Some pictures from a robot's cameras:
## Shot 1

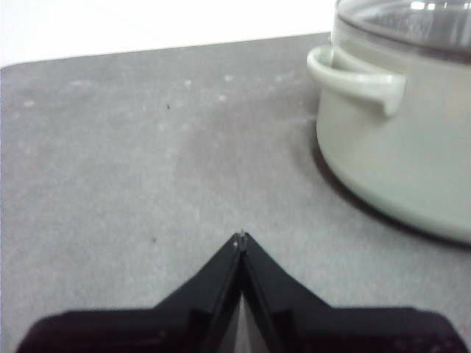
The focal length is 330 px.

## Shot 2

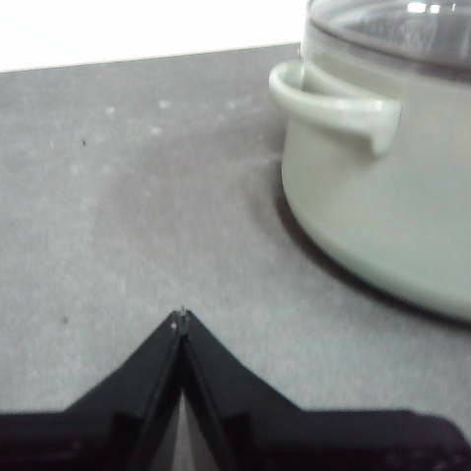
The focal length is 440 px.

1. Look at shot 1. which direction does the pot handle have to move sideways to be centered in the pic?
Left.
